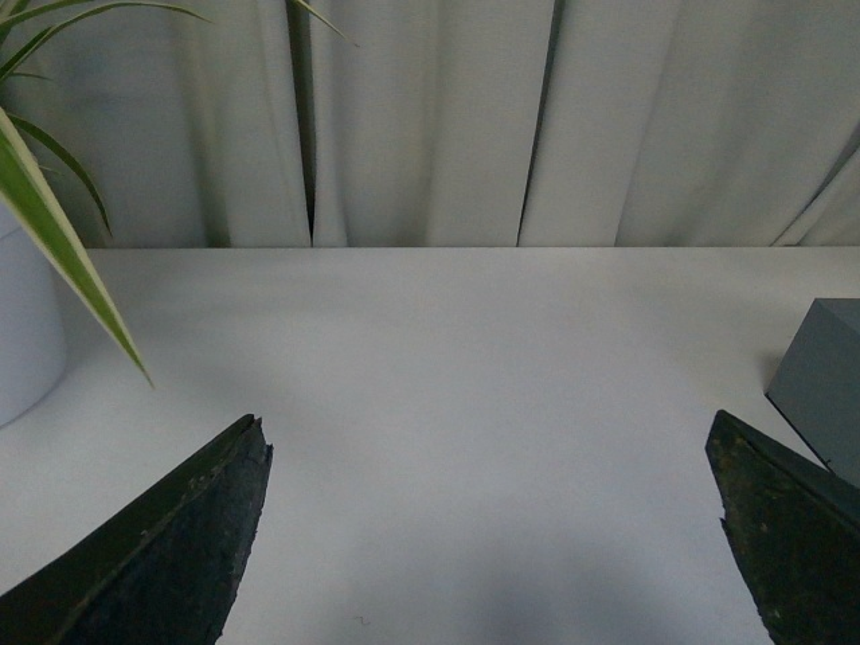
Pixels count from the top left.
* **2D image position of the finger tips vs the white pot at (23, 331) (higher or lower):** Lower.
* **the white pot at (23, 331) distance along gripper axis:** 196mm.
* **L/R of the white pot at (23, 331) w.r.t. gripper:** Left.
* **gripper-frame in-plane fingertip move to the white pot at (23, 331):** Left by 253mm, then down by 93mm.
